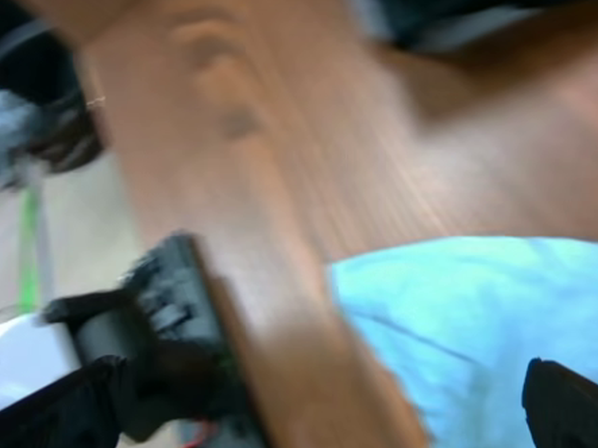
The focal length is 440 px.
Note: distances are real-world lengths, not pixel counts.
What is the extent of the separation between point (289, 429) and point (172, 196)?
274 millimetres

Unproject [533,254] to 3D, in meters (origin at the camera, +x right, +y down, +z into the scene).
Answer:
(0.177, 0.023, 0.318)

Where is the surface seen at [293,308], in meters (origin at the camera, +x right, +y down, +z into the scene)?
(-0.004, 0.075, 0.390)

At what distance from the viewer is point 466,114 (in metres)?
0.374

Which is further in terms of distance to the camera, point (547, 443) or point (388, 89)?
point (388, 89)

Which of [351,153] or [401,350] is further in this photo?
[351,153]

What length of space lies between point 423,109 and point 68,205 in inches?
70.67

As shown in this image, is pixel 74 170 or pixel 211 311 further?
pixel 74 170

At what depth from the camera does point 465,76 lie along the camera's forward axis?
38.6cm

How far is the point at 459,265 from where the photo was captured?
0.339 meters

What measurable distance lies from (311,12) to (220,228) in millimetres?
262

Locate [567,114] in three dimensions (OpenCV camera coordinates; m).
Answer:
(0.218, -0.089, 0.338)

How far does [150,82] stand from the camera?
1.868 ft

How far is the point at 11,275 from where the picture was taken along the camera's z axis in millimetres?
1881

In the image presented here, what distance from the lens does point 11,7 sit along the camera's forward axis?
1.007 meters

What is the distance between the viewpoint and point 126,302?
0.298 meters

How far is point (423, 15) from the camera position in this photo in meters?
0.330

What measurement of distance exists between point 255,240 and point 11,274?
185.8 centimetres

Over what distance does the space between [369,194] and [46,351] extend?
0.870ft

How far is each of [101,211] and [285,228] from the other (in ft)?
4.992

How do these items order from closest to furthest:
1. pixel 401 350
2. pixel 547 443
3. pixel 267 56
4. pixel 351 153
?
pixel 547 443
pixel 401 350
pixel 351 153
pixel 267 56

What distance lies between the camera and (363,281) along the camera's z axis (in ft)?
1.212

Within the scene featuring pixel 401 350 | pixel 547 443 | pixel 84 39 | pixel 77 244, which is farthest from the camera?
pixel 77 244
